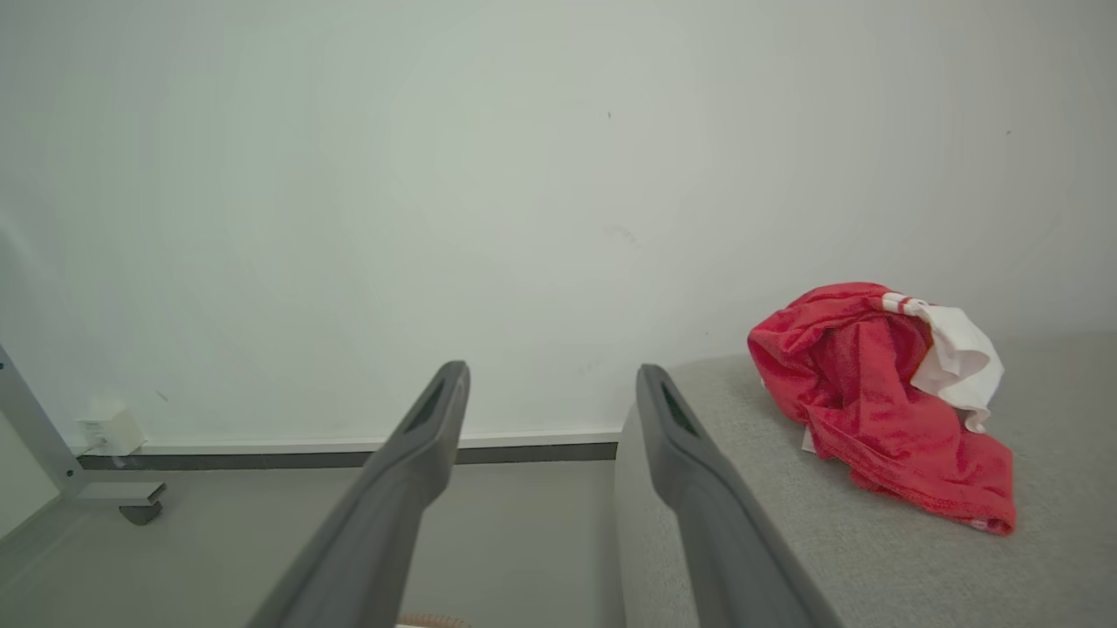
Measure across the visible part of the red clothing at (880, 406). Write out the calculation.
True size ≈ 17.2 cm
Opposite edges: (806, 294), (953, 518)
Size in the image = √((953 - 806)² + (518 - 294)²) = 268 px
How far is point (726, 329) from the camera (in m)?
0.697
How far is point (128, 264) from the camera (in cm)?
69.5
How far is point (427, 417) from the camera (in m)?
0.090
